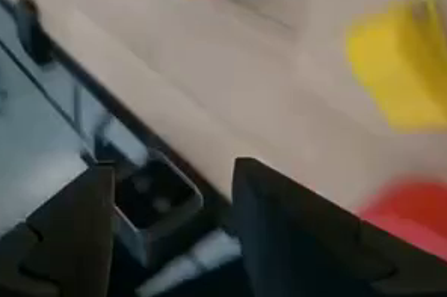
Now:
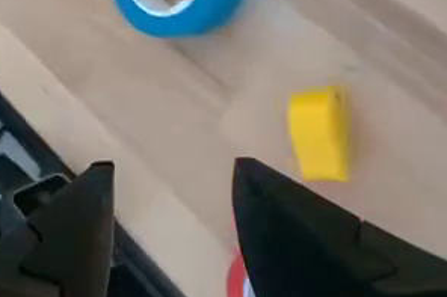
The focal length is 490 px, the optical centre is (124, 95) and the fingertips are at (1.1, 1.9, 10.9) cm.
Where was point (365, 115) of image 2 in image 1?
out of view
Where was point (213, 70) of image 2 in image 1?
[270, 10]
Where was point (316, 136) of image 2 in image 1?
[390, 74]
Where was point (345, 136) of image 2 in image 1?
[440, 61]
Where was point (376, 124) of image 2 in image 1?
out of view
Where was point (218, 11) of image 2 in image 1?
out of view
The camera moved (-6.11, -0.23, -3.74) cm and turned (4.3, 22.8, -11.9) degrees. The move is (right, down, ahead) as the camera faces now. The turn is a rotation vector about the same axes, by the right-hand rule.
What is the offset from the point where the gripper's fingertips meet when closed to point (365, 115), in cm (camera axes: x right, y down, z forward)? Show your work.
In image 1: out of view, so can't triangulate
Depth ~ 20.1 cm
Right of the camera = (x - centre x) * depth / focal length = (365 - 124) * 20.1 / 490 = 9.9 cm
Down from the camera = (y - centre y) * depth / focal length = (115 - 95) * 20.1 / 490 = 0.8 cm
From the fingertips = (right, down, depth) - fingertips = (9.9, 0.8, 20.1) - (1.1, 1.9, 10.9) = (8.8, -1.1, 9.2) cm
Between the fingers? no
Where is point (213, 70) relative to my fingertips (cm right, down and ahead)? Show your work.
In image 1: (270, 10)
Lens distortion: small
Without the rotation = (270, 10) rotated by (-4.3, -22.8, 11.9) degrees = (81, 61)
Parallax in x = 81 - 213 = -132 px
Pixels from centre = 81 - 124 = -43 px
Depth = (focal length * move right - pixels from centre * move ahead) / parallax = (490 * (-6.11) - (-43) * (-3.74)) / (-132) = (-2993.9 - 160.82) / (-132) = -3154.72 / (-132) = 23.9 cm
Right of the camera = (x - centre x) * depth / focal length = (213 - 124) * 23.9 / 490 = 4.3 cm
Down from the camera = (y - centre y) * depth / focal length = (70 - 95) * 23.9 / 490 = -1.2 cm
From the fingertips = (right, down, depth) - fingertips = (4.3, -1.2, 23.9) - (1.1, 1.9, 10.9) = (3.2, -3.1, 13.0) cm
Between the fingers? no
